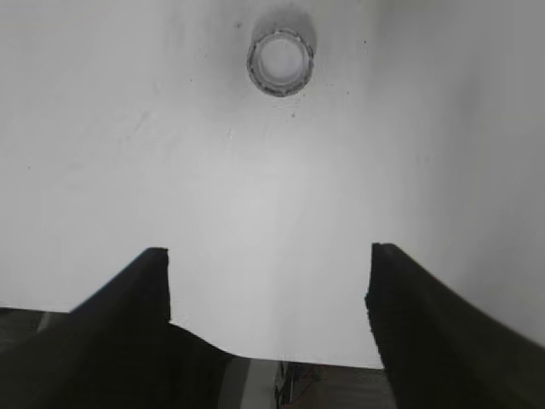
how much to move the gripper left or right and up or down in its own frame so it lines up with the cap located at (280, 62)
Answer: The sideways and vertical offset from the gripper's axis to the cap located at (280, 62) is 7 millimetres right and 46 millimetres up.
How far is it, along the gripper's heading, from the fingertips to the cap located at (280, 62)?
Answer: The fingertips would draw even with the cap located at (280, 62) after a forward move of 100 millimetres.
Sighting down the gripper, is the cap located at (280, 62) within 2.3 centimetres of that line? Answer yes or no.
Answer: no
